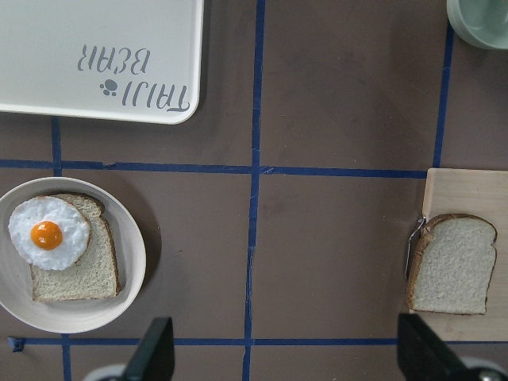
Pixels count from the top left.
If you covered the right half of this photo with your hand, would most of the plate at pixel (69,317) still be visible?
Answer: Yes.
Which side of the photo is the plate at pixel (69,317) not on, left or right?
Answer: Right.
